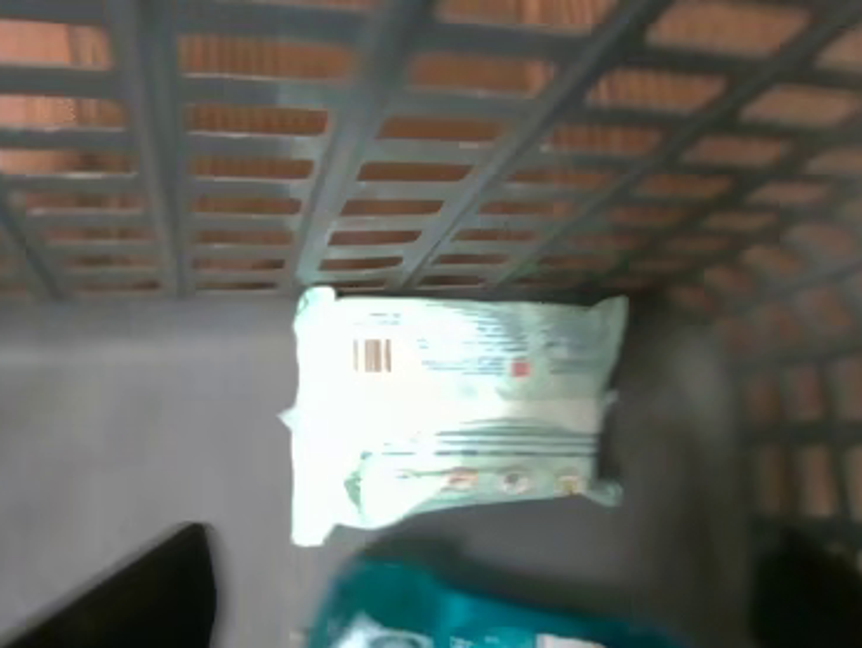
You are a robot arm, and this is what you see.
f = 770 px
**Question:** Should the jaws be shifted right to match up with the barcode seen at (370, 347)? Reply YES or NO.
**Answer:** NO

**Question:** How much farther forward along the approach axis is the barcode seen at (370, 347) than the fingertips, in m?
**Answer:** 0.155 meters

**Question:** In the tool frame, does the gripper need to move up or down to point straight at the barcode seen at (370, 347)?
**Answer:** down

